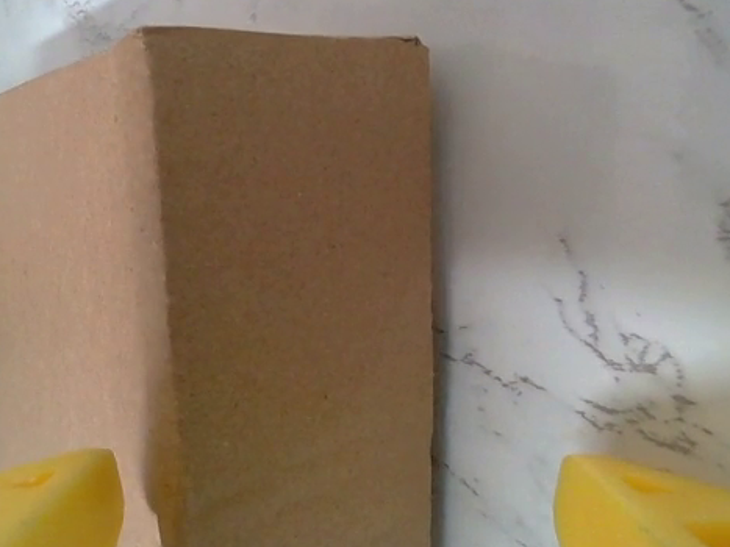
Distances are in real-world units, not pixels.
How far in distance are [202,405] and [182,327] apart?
0.012 metres

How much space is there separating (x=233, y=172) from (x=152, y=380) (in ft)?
0.107

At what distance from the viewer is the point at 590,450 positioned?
100 millimetres

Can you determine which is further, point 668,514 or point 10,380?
point 10,380

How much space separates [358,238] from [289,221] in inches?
0.54

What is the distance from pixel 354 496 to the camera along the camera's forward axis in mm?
108

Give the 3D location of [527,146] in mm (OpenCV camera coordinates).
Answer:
(26, -21, 100)

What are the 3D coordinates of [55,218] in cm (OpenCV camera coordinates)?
(-6.7, -1.2, 12.9)

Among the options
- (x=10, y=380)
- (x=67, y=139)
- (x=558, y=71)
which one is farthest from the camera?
(x=10, y=380)

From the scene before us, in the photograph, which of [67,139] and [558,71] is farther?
[67,139]

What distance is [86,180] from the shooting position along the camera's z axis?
105mm

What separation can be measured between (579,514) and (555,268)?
3.6 centimetres

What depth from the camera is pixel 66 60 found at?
0.279 metres

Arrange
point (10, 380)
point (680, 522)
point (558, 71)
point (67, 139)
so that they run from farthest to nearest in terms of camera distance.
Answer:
point (10, 380), point (67, 139), point (558, 71), point (680, 522)

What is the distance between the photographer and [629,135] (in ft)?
0.285

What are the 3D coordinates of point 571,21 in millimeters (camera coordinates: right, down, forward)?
(30, -37, 90)

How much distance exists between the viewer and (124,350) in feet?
0.323

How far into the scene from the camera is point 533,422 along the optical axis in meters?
0.107

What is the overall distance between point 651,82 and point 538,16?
21 mm

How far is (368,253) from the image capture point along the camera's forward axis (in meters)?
0.101

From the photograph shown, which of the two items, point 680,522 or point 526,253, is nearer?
point 680,522

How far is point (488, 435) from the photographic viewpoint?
0.380ft

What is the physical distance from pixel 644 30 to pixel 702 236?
0.094 feet
